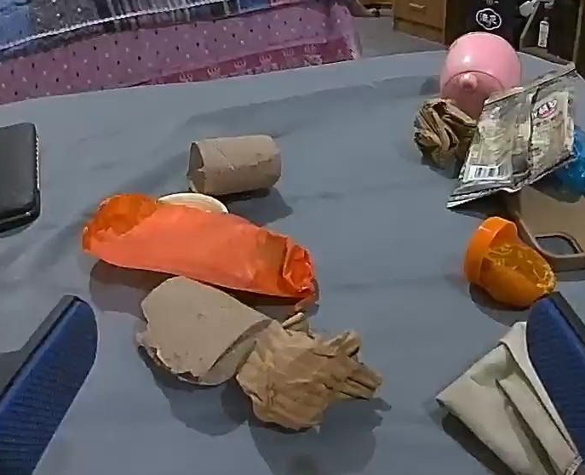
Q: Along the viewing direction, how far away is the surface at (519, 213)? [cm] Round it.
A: about 34 cm
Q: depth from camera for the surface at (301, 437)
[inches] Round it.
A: about 9 in
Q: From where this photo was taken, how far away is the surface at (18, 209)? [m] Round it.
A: about 0.35 m
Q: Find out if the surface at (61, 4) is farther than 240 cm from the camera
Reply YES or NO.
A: NO
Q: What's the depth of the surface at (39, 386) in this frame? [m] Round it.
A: about 0.09 m
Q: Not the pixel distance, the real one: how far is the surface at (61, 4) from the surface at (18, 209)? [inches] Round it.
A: about 37 in
